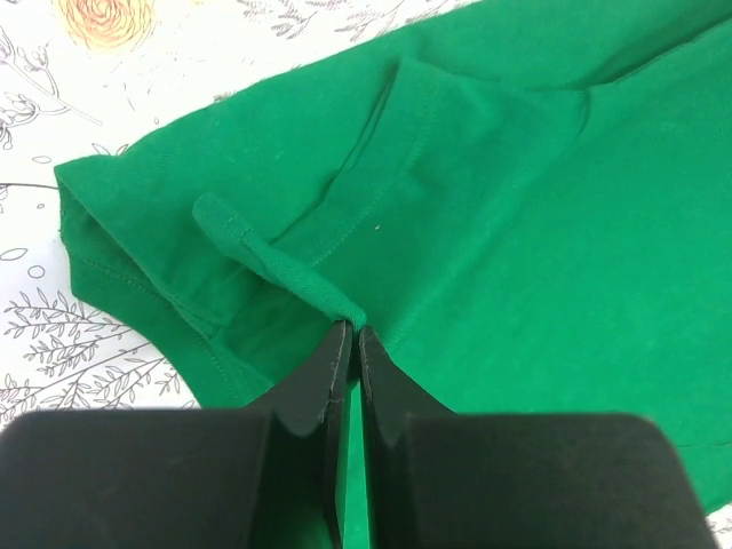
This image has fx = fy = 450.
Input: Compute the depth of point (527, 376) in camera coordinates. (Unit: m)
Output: 0.257 m
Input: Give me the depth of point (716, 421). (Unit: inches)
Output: 11.7 in
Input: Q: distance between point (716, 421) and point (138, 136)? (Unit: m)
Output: 0.384 m
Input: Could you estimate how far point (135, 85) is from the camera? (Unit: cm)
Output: 19.0 cm
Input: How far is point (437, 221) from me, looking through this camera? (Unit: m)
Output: 0.214 m
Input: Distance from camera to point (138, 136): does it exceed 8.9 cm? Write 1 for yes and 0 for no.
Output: 1
